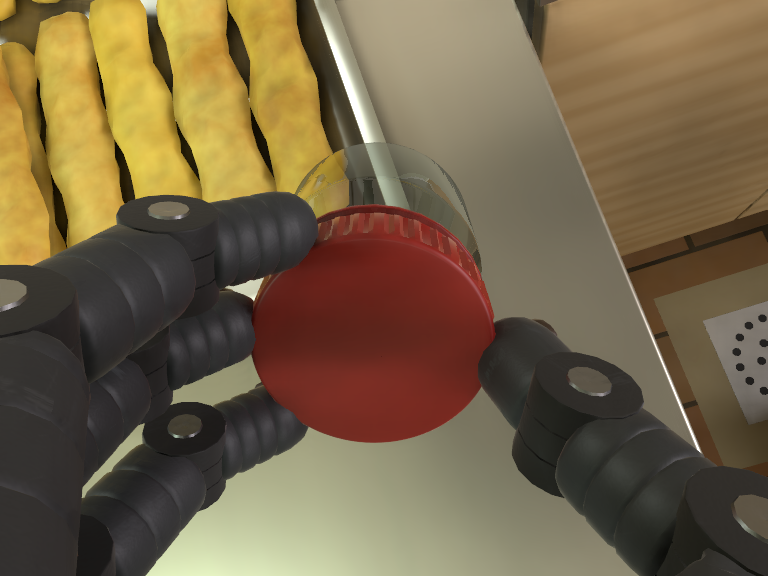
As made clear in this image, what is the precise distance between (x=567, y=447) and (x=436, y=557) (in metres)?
0.203

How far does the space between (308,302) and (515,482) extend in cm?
19.7

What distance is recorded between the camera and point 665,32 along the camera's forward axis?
1.357ft

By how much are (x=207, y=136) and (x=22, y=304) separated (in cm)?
27.3

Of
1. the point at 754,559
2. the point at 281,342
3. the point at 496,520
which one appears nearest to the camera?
the point at 754,559

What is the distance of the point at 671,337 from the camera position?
3.471 ft

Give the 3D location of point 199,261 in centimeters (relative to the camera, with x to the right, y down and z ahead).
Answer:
(-3.0, -0.4, 10.1)

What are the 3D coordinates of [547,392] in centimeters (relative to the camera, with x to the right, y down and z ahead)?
(2.8, 1.8, 10.8)

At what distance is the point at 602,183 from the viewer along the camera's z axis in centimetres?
65.9

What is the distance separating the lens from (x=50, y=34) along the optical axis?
1.192ft

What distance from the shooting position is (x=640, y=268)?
1.094m

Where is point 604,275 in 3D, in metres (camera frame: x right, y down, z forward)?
(0.106, -0.006, 0.299)

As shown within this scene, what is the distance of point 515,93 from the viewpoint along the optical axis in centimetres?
32.9

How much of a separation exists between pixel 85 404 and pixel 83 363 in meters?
0.012

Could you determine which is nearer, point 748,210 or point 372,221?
point 372,221

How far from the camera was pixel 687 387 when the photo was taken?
3.398 ft

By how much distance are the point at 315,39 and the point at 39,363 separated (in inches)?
12.69

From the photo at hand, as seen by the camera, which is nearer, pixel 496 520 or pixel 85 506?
pixel 85 506

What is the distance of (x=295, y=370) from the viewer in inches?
5.17

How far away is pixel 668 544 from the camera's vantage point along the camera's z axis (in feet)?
0.295

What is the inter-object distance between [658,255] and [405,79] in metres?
0.888

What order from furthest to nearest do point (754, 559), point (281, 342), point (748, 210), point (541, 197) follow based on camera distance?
point (748, 210), point (541, 197), point (281, 342), point (754, 559)
